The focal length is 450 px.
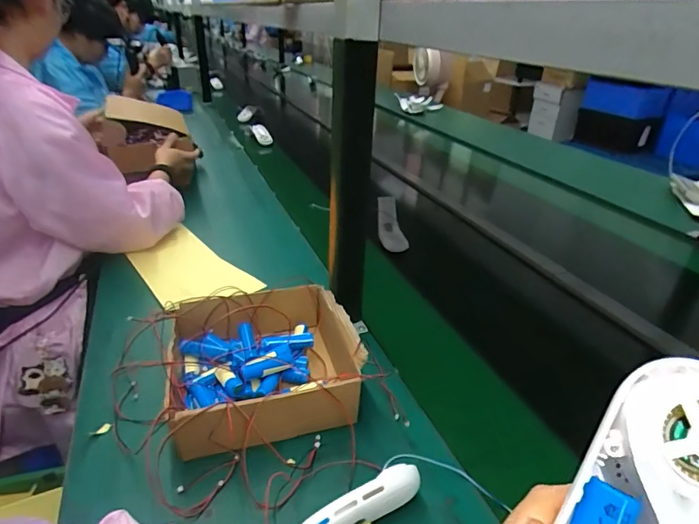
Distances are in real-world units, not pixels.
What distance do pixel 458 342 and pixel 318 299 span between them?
37.7 cm

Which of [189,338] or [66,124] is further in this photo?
[66,124]

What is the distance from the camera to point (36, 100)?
67.9 centimetres

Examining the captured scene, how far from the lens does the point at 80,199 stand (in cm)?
73.2

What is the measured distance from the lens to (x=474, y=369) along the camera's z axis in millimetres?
895

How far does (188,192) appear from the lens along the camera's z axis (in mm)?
1154

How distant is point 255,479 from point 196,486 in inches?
2.43

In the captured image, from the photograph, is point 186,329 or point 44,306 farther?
point 44,306

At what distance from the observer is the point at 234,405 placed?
17.87 inches

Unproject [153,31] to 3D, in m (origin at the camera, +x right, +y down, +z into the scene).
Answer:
(-1.060, -1.251, 2.441)

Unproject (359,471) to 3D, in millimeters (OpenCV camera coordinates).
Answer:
(11, 221, 475)

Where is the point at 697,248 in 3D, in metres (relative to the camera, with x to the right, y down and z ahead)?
(0.815, -0.031, 1.055)

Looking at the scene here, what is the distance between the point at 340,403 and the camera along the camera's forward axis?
50.6 cm

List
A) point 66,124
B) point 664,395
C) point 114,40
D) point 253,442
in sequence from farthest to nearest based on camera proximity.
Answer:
point 114,40
point 66,124
point 253,442
point 664,395

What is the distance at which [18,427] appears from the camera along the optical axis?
82.7 centimetres

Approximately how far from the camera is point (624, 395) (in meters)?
0.177

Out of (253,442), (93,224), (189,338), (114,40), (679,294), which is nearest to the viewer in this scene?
(253,442)

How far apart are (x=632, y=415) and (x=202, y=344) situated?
512 mm

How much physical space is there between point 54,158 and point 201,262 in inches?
11.37

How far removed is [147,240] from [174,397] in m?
0.425

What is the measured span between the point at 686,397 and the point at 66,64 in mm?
1888

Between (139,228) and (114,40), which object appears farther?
(114,40)

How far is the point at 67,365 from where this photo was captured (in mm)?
769
